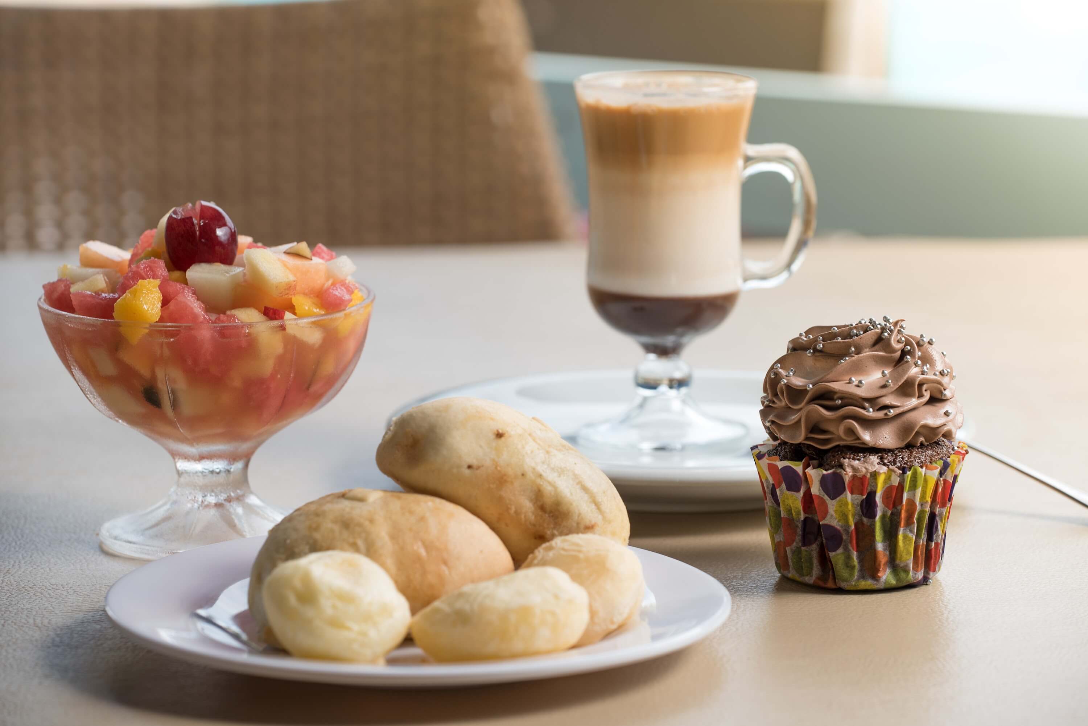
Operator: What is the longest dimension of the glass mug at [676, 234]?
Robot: 15 cm
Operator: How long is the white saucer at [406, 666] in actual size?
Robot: 16 cm
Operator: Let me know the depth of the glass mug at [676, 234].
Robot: 73 cm
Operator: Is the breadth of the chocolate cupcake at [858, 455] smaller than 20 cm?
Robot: yes
